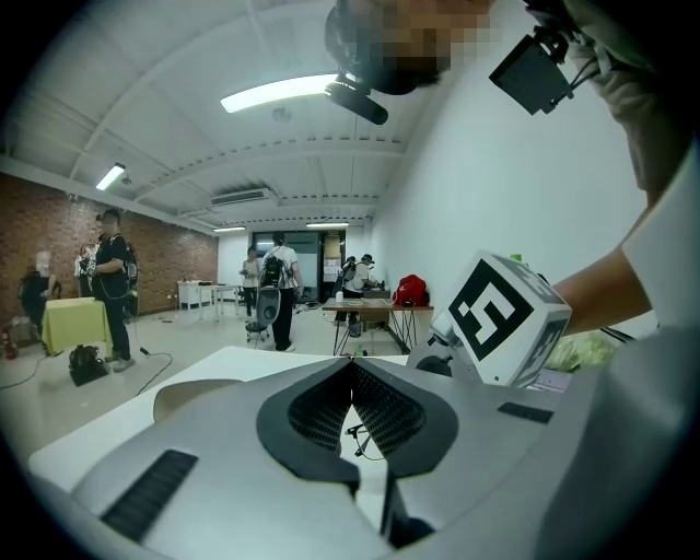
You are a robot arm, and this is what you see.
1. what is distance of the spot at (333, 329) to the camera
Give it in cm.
307.2
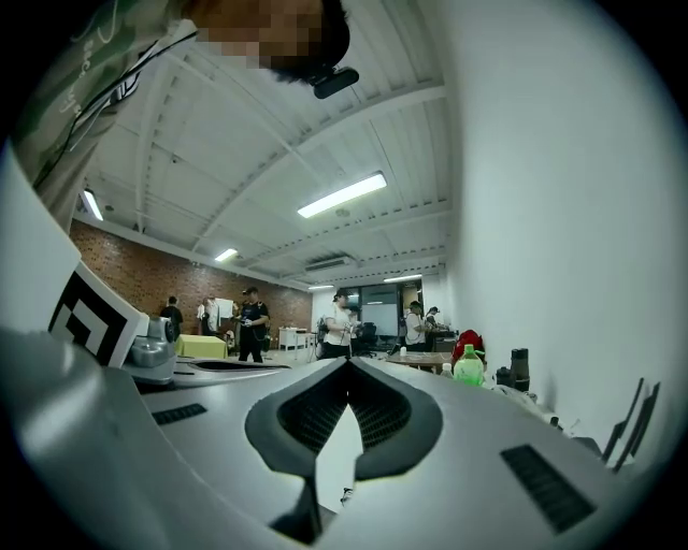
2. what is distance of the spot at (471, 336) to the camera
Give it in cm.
135.9
